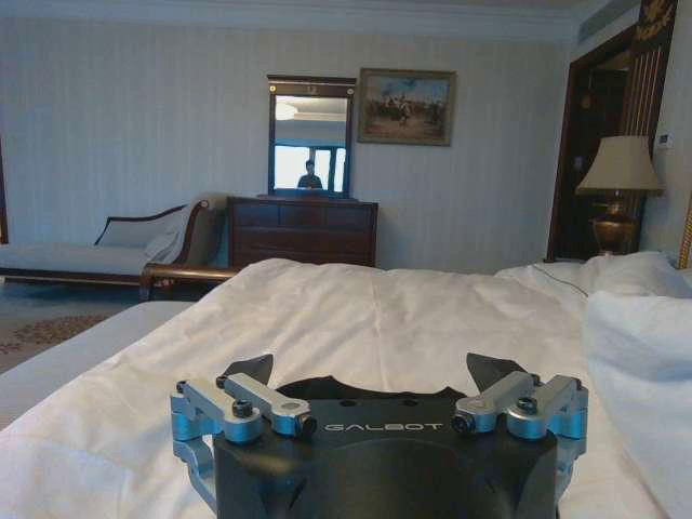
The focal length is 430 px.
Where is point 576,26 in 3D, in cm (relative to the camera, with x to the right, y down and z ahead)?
(186.4, -194.1, 343.6)

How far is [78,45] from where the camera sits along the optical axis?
3549 mm

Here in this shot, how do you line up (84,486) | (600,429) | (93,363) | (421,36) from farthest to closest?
1. (421,36)
2. (93,363)
3. (600,429)
4. (84,486)

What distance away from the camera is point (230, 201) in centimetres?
327.1

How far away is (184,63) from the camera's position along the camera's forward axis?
11.680ft

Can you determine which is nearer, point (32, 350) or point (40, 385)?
point (40, 385)

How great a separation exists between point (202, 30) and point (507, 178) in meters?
2.859

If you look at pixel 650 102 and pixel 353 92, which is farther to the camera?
pixel 353 92

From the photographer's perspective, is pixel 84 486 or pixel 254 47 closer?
pixel 84 486

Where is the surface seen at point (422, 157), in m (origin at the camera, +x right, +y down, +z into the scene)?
(0.643, -0.928, 3.669)

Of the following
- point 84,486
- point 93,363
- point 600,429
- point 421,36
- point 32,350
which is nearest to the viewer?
point 84,486

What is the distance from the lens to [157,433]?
1.700 ft

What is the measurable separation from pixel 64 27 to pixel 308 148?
2.255 meters

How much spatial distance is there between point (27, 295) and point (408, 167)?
128.79 inches

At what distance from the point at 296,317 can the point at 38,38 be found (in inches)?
159.63

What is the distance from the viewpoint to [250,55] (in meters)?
3.545

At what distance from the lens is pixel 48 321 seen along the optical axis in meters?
2.796

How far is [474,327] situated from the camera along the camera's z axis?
3.346 ft

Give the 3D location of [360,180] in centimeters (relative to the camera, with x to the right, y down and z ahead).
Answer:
(11.4, -73.9, 370.5)

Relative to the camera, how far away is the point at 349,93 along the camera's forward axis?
3.545 m

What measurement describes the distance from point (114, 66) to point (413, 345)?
153.12 inches

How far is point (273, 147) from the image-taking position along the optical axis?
3.611 metres

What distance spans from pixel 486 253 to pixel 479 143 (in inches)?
37.69
